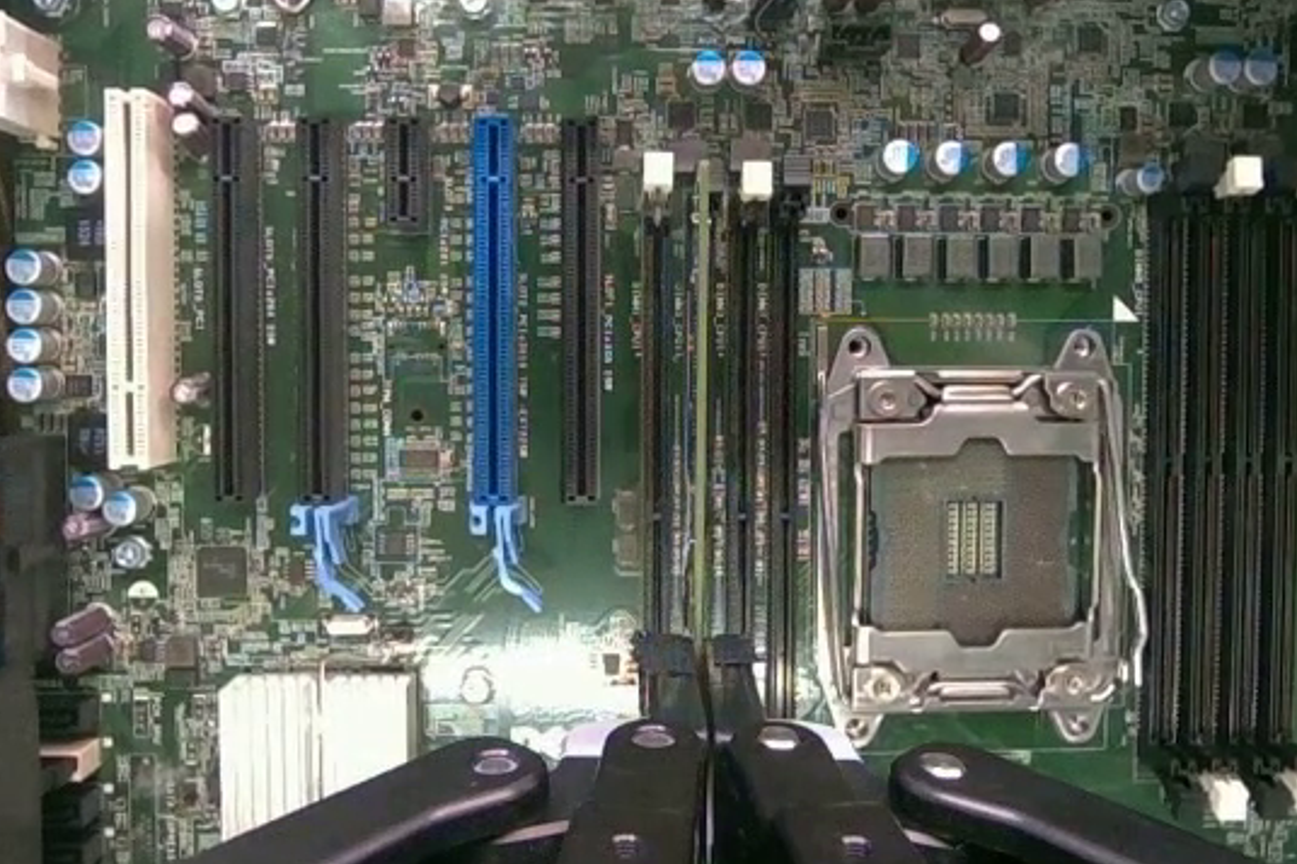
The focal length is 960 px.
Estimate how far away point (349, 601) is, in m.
0.215
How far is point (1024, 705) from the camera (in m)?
0.233
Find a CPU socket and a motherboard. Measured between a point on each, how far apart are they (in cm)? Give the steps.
CPU socket: at (973, 543), depth ≈ 23.4 cm
Motherboard: at (828, 308), depth ≈ 23.4 cm
Offset in the image plane ≈ 6.8 cm
Depth offset = 23.4 − 23.4 = 0.0 cm
Straight-line distance = √(offset in the image plane² + depth offset²) = √(6.8² + 0.0²) = 6.8 cm
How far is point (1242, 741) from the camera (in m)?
0.235
